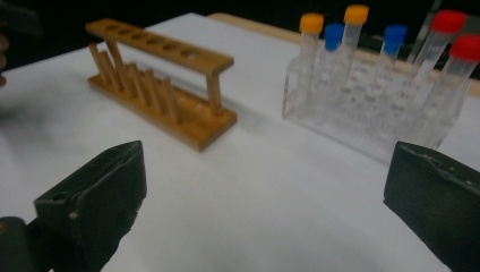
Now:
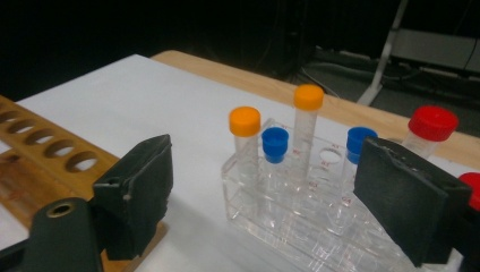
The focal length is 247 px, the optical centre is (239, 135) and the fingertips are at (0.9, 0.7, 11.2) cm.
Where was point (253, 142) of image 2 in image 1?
[315, 39]
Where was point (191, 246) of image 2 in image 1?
[256, 130]
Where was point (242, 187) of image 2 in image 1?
[301, 80]
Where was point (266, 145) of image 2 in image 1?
[328, 34]
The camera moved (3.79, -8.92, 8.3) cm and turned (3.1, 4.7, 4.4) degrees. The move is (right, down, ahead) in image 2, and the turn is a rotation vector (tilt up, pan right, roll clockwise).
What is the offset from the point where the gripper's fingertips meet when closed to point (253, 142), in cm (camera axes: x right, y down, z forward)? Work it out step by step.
In image 1: (315, 39)
Lens distortion: small
Corrected for the turn = (315, 39) rotated by (-3.1, -4.7, -4.4) degrees = (285, 51)
Parallax in y = 51 - 142 = -91 px
Pixels from centre = 51 - 135 = -84 px
Depth = (focal length * move down - pixels from centre * move ahead) / parallax = (247 * (-8.92) - (-84) * 8.3) / (-91) = (-2203.24 - (-697.2)) / (-91) = -1506.04 / (-91) = 16.5 cm
Right of the camera = (x - centre x) * depth / focal length = (253 - 239) * 16.5 / 247 = 0.9 cm
Down from the camera = (y - centre y) * depth / focal length = (142 - 135) * 16.5 / 247 = 0.5 cm
Offset = (right, down, depth) - fingertips = (0.9, 0.5, 16.5) - (0.9, 0.7, 11.2) = (0.0, -0.2, 5.3) cm
Between the fingers? no
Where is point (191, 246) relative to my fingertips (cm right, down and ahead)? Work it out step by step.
In image 1: (256, 130)
Lens distortion: small
Corrected for the turn = (256, 130) rotated by (-3.1, -4.7, -4.4) degrees = (236, 143)
Parallax in y = 143 - 246 = -103 px
Pixels from centre = 143 - 135 = 8 px
Depth = (focal length * move down - pixels from centre * move ahead) / parallax = (247 * (-8.92) - 8 * 8.3) / (-103) = (-2203.24 - 66.4) / (-103) = -2269.64 / (-103) = 22.0 cm
Right of the camera = (x - centre x) * depth / focal length = (191 - 239) * 22.0 / 247 = -4.3 cm
Down from the camera = (y - centre y) * depth / focal length = (246 - 135) * 22.0 / 247 = 9.9 cm
Offset = (right, down, depth) - fingertips = (-4.3, 9.9, 22.0) - (0.9, 0.7, 11.2) = (-5.2, 9.2, 10.8) cm
Between the fingers? no
